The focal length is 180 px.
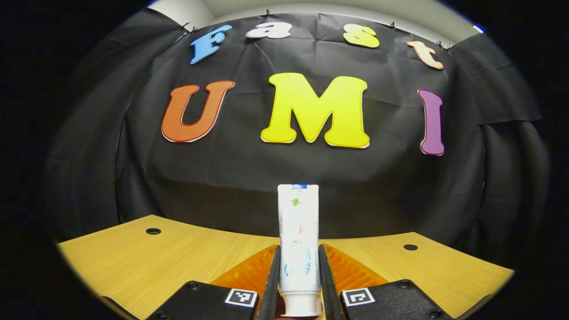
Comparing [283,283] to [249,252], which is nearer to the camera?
[283,283]

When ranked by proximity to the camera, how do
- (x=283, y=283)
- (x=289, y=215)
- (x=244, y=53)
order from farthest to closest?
(x=244, y=53) > (x=289, y=215) > (x=283, y=283)

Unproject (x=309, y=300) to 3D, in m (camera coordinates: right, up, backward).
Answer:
(0.014, -0.107, -0.078)

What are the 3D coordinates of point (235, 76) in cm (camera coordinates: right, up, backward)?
(-19.4, 36.7, -57.1)

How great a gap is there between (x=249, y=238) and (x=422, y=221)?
0.612m

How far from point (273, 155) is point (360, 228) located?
0.385 m

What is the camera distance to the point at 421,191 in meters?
0.457

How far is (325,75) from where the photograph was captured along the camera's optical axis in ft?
1.747

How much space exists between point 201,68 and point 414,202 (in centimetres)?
104.4

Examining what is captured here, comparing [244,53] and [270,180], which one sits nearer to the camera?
[270,180]

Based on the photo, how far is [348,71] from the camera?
0.533 m

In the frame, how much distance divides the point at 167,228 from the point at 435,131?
1034mm

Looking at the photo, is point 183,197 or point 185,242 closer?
point 185,242

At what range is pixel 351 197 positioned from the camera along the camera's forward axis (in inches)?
19.05

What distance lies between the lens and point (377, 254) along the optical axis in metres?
0.351

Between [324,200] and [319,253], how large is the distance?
38.8 centimetres

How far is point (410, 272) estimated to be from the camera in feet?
0.739

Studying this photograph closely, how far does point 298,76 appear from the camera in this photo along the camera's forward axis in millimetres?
539

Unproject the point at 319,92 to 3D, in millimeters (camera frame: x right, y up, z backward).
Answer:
(109, 257, -524)

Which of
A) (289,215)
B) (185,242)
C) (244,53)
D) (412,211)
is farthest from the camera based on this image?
(244,53)

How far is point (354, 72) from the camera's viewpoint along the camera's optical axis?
532 millimetres

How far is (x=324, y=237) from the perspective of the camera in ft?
1.580

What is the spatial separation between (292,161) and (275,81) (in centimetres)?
32.4
